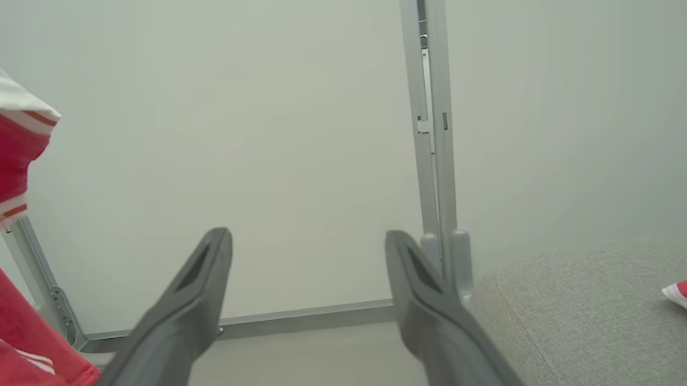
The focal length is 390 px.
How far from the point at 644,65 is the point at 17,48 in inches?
49.83

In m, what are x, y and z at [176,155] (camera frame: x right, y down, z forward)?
(-0.370, -0.085, 0.821)

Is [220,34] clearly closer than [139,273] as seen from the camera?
Yes

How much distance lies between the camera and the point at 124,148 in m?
0.813

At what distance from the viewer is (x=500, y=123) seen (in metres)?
0.822

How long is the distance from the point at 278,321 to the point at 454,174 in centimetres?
56.5

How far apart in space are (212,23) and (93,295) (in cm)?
74.3

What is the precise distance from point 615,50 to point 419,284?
902mm

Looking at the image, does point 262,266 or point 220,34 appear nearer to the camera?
point 220,34

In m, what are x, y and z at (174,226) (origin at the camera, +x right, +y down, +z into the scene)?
(-0.400, 0.078, 0.869)

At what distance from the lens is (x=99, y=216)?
0.856m

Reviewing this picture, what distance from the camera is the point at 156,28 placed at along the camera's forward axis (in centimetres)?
74.6

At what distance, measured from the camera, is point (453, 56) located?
2.577 feet

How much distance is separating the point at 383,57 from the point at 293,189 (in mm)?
329

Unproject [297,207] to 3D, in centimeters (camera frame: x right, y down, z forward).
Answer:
(-10.5, 3.2, 86.4)

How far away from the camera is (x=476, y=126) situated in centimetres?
82.3

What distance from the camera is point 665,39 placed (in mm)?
784

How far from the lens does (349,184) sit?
2.799 ft

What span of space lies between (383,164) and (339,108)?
0.151 m

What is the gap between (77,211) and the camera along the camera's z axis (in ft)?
2.790
